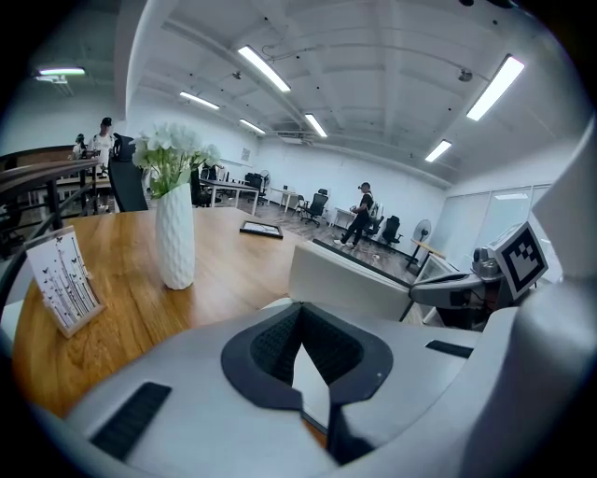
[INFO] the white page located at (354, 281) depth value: 0.202 meters
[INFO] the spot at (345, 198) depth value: 4.936 meters
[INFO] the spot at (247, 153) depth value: 5.701 meters
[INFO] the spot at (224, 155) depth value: 4.794 meters
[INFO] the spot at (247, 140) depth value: 5.432 meters
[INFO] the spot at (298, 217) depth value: 5.185 meters
